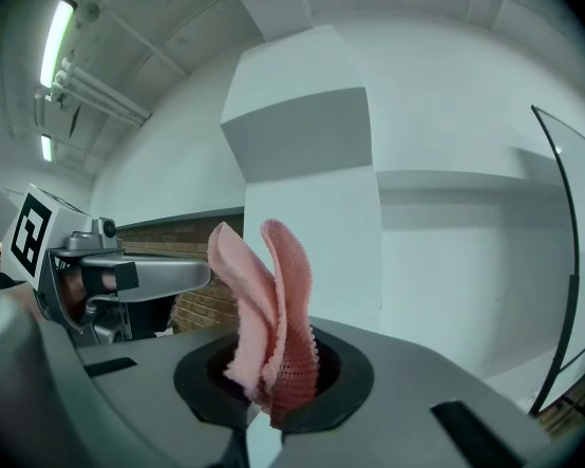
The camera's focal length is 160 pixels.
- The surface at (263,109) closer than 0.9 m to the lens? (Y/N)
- Y
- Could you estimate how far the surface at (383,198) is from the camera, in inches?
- 22.0 in
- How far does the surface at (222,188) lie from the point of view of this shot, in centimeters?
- 63.2 cm
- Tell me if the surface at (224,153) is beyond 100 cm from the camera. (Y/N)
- N
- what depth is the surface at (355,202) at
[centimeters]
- 40.7 cm
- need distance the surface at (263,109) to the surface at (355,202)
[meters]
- 0.351 m
